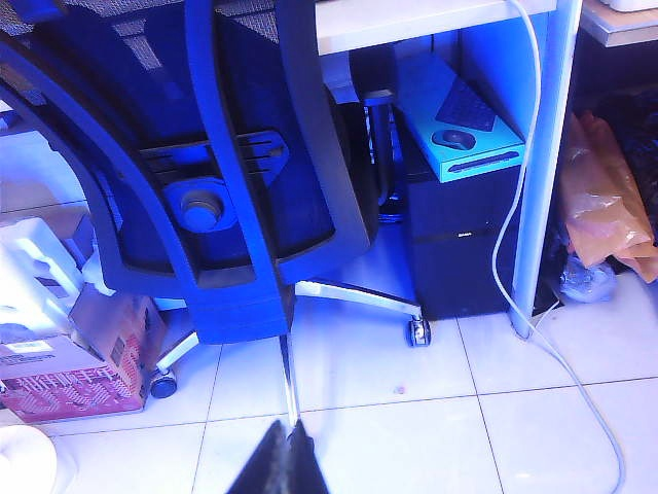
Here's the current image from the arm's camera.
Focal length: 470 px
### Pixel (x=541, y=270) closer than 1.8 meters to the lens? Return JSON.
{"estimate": true}

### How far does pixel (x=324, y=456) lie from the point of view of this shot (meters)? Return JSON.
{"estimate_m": 0.89}

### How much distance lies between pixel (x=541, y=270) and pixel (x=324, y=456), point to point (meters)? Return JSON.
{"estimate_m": 0.59}

